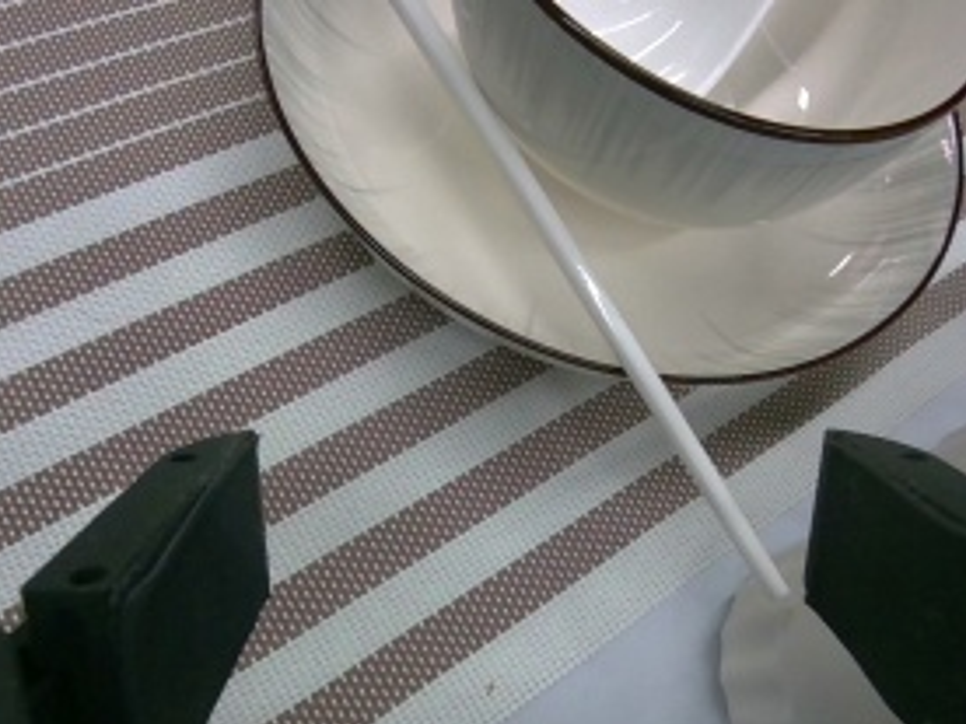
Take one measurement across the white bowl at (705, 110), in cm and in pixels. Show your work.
Real size ~ 8.4 cm
Edge pixels: (502, 113), (946, 113)
Size in pixels = 946 - 502 = 444 px
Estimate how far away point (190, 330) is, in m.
0.173
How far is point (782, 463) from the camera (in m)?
0.192
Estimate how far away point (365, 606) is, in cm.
16.0
